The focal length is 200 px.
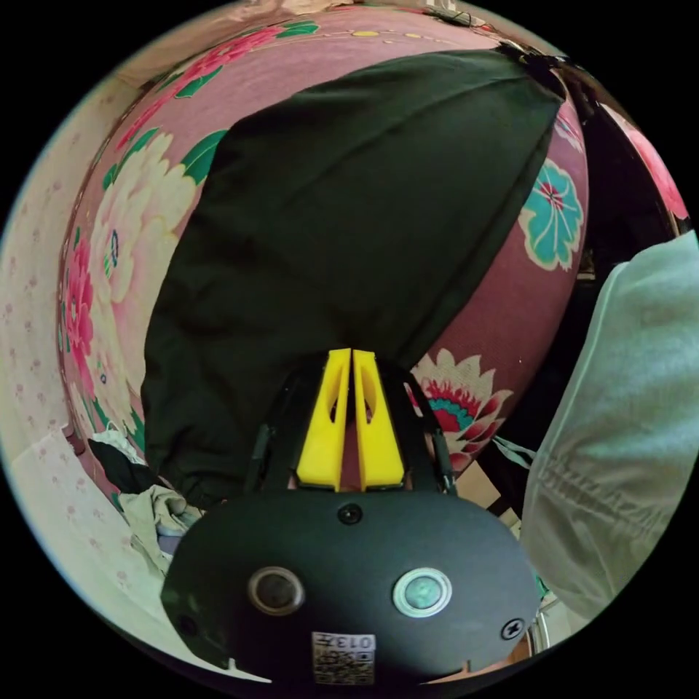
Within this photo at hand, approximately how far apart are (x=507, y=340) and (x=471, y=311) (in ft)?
0.188

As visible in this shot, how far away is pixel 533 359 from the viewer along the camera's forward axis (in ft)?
0.630

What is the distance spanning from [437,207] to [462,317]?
0.111 m

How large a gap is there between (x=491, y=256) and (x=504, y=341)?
9.3 centimetres

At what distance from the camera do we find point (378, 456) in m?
0.068

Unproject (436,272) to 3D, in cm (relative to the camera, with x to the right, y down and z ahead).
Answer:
(8.0, -7.8, 17.5)

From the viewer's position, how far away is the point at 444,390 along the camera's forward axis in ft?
0.674

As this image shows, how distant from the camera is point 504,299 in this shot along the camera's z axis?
179mm

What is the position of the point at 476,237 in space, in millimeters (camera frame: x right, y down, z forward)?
(127, -120, 164)

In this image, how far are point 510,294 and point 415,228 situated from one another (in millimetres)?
126

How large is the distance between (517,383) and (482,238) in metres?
0.171

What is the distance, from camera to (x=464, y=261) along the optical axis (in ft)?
0.567

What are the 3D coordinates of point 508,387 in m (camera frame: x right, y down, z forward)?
(0.187, 0.038, 0.200)

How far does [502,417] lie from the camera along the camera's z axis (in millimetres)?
212

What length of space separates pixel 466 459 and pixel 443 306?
0.202m

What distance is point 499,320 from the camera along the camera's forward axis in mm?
185

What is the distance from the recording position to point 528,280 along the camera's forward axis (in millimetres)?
171

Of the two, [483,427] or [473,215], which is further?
[483,427]

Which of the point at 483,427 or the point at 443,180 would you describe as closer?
the point at 443,180

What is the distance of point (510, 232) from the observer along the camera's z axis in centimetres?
16.1
